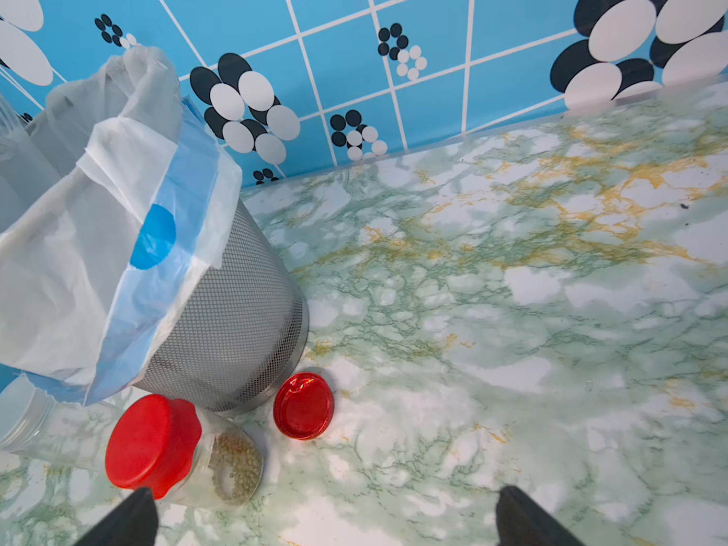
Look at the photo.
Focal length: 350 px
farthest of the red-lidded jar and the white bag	the red-lidded jar
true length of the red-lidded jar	136 millimeters
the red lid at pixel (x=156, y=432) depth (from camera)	262 millimeters
